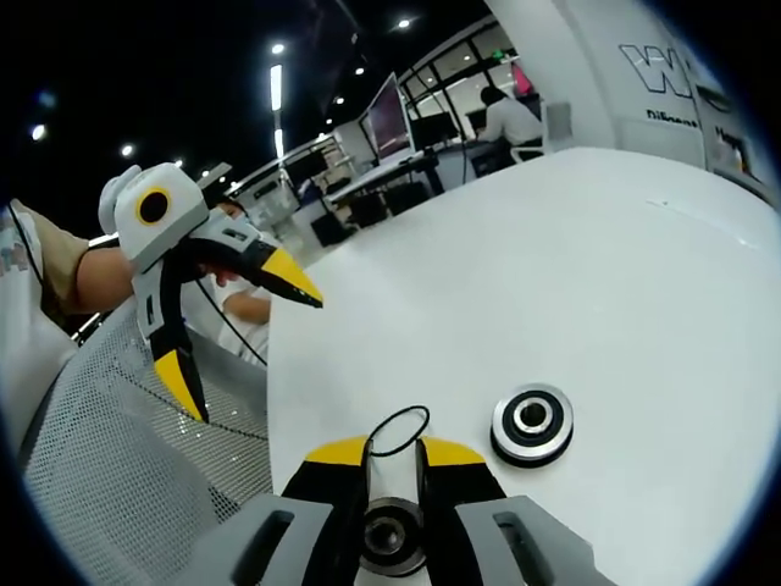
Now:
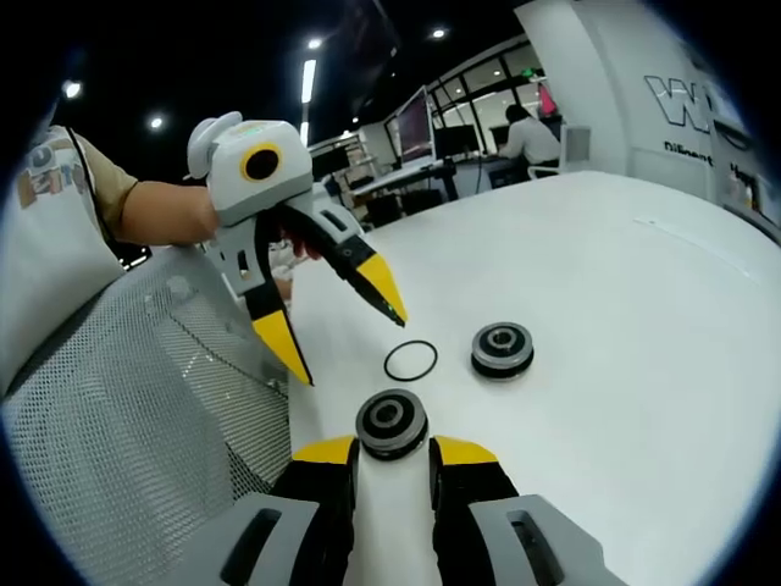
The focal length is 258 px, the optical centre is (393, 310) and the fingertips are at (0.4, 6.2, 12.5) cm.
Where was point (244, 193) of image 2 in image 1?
[148, 238]
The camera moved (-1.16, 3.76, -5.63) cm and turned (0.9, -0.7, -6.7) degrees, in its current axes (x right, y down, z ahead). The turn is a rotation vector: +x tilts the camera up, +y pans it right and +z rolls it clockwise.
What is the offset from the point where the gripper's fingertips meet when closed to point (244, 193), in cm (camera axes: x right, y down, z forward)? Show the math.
Match in image 1: (148, 238)
Lens distortion: too large to triangulate
Depth by eye ~ 13.4 cm
Right of the camera ~ -9.6 cm
Down from the camera ~ -7.6 cm
From the fingertips = (right, down, depth) - fingertips = (-9.6, -7.6, 13.4) - (0.4, 6.2, 12.5) = (-10.0, -13.8, 0.9) cm
Between the fingers? no
